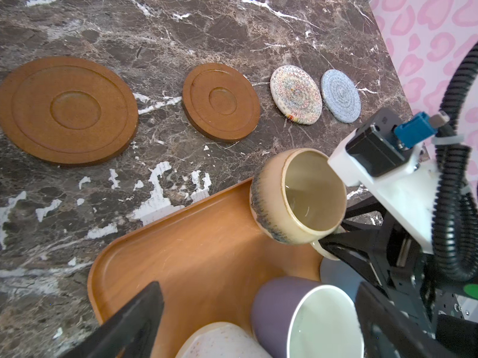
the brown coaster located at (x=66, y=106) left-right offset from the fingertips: 19 centimetres left
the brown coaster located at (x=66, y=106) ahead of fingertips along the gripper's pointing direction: 15 centimetres
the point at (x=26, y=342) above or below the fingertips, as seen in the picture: below
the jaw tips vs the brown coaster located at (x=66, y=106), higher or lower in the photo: lower
